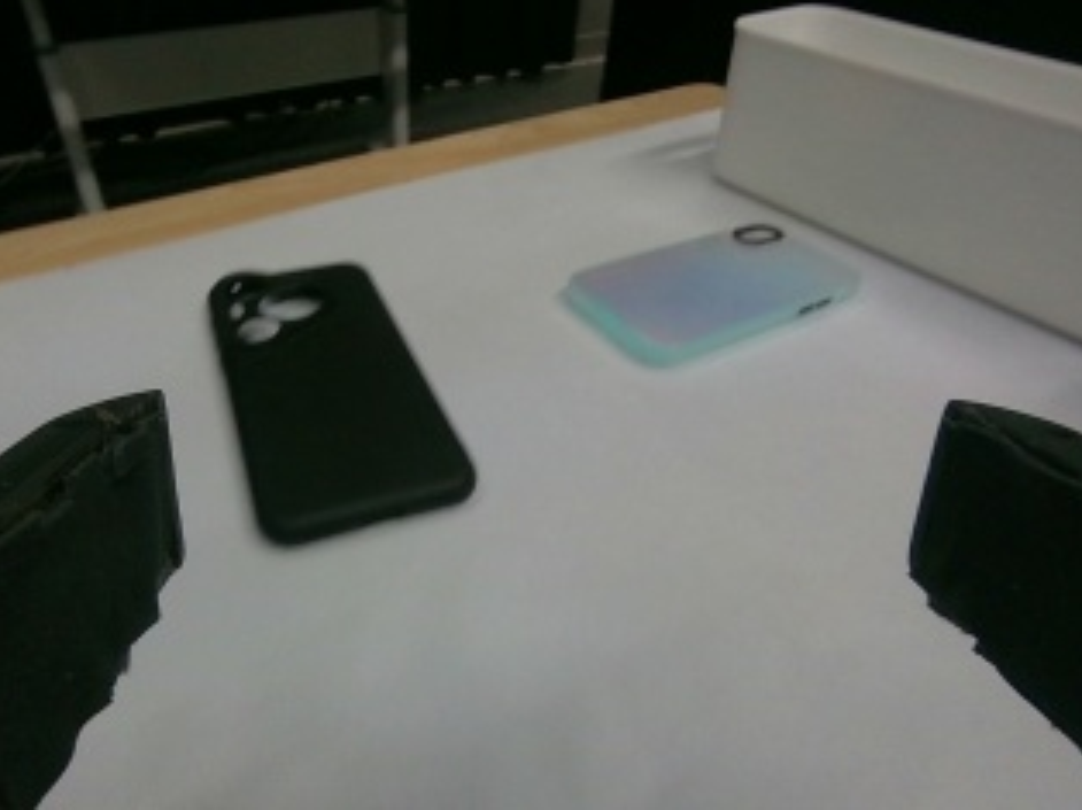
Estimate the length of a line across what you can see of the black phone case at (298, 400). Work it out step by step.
Physical size ≈ 7.4 cm
Opposite edges: (234, 417), (417, 369)
Size in pixels = sqrt((417 - 234)^2 + (417 - 369)^2) = 189 px
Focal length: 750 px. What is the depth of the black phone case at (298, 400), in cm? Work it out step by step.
Depth = focal length * physical size / size in pixels = 750 * 7.4 / 189 = 29.4 cm
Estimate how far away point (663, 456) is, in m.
0.289
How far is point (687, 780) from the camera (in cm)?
19.6
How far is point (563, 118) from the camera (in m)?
0.627
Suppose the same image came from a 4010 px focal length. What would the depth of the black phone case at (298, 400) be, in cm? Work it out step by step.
Depth = focal length * physical size / size in pixels = 4010 * 7.4 / 189 = 157.0 cm
